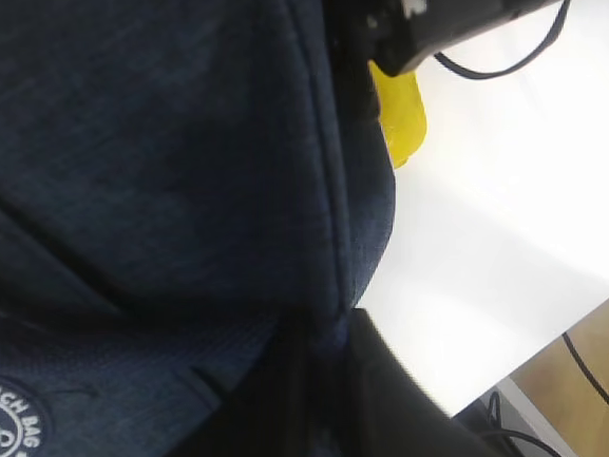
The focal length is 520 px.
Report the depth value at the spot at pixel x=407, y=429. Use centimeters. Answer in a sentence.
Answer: The camera sees the spot at pixel x=407, y=429 at a depth of 7.3 centimeters.
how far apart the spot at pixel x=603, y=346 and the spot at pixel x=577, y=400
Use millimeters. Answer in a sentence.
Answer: The distance separating the spot at pixel x=603, y=346 and the spot at pixel x=577, y=400 is roughly 207 millimeters.
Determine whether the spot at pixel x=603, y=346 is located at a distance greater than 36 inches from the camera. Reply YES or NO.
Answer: YES
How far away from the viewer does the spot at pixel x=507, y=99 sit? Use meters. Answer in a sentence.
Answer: Measured from the camera, the spot at pixel x=507, y=99 is 0.351 meters away.
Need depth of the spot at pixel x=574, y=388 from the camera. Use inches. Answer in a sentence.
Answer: The distance between the lens and the spot at pixel x=574, y=388 is 65.1 inches.
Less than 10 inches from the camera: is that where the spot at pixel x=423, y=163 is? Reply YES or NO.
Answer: NO
